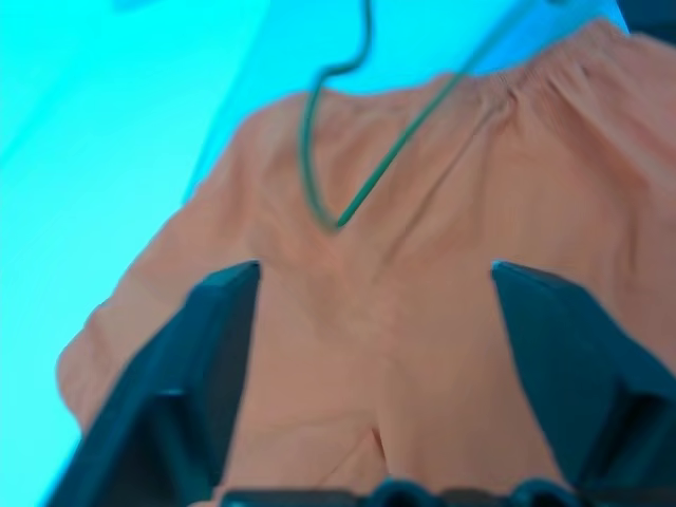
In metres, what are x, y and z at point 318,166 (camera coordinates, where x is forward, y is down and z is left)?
(0.330, -0.070, 0.015)

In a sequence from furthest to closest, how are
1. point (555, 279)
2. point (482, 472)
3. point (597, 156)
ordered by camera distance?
point (597, 156)
point (482, 472)
point (555, 279)

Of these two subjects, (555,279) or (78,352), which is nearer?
(555,279)

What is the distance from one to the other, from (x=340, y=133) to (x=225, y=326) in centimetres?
28.5

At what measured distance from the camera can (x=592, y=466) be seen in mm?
71

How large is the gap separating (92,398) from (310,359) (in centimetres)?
16.6

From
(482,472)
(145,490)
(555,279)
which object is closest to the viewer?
(145,490)

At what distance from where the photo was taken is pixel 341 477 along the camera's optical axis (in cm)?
21.5

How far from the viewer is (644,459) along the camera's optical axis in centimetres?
6.4

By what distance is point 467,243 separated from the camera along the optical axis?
256 mm

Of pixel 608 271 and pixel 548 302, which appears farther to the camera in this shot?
pixel 608 271

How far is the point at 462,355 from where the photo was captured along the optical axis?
0.222m

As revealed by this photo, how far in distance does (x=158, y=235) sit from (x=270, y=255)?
119 millimetres

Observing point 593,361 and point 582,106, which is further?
point 582,106

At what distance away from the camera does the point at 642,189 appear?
229mm

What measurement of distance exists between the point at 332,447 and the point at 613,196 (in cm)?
20.9

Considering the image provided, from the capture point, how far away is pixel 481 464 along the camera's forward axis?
0.625 ft

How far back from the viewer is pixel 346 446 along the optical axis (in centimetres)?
22.2

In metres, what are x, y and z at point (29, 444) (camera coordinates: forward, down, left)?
(0.312, 0.142, 0.231)

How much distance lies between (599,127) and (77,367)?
15.73 inches

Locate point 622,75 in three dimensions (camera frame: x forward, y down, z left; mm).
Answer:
(272, -119, -188)

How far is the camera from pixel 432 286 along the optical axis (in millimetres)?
250

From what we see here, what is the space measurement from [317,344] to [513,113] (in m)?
0.212
